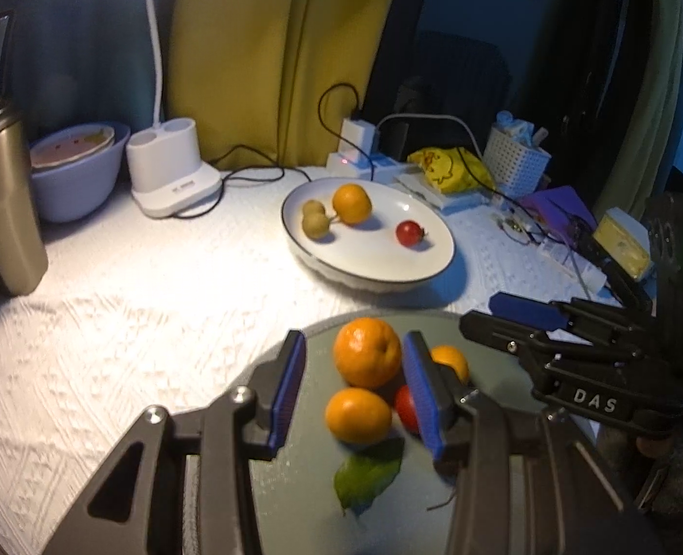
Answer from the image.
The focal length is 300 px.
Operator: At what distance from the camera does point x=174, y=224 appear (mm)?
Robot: 271 millimetres
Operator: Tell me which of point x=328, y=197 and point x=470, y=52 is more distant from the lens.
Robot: point x=470, y=52
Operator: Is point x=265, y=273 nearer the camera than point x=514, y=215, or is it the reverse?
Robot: point x=265, y=273
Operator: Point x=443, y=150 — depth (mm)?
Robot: 406 millimetres
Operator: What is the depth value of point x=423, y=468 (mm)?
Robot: 151 millimetres
